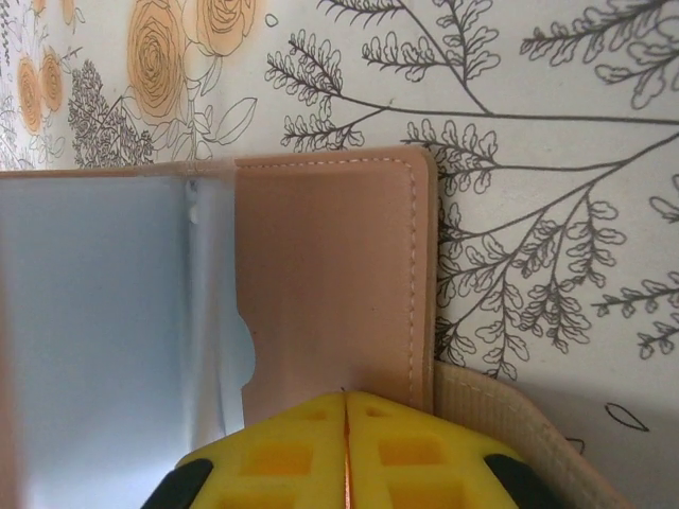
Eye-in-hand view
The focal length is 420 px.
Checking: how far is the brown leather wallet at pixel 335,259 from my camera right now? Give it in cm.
about 8.8 centimetres
